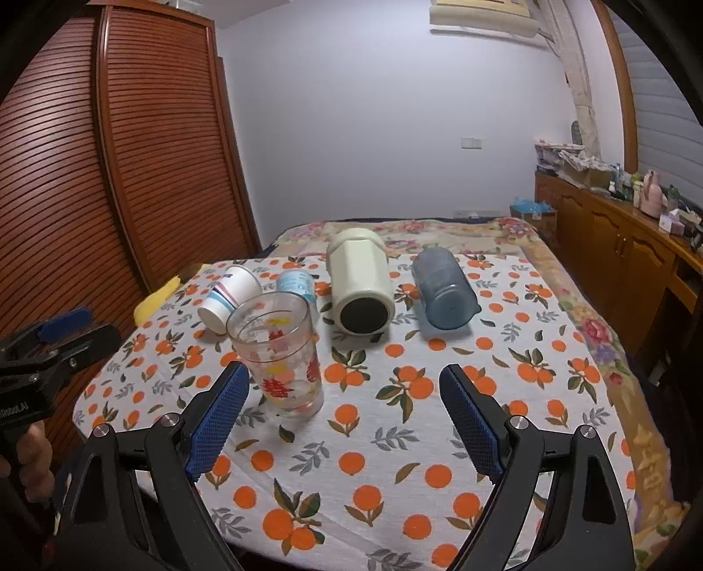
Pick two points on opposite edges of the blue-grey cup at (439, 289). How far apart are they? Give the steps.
Actual span ≈ 5.8 cm
Edges: (420, 299), (465, 276)
Apparent span = √((465 − 420)² + (299 − 276)²) = 51 px
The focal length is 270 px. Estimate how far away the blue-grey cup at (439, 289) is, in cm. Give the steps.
Depth = focal length × actual span ÷ apparent span = 270 × 5.8 ÷ 51 = 30.7 cm
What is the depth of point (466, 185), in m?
1.929
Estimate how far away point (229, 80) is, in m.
1.712
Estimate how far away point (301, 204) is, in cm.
229.0
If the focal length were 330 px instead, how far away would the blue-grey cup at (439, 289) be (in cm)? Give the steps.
Depth = focal length × actual span ÷ apparent span = 330 × 5.8 ÷ 51 = 37.5 cm
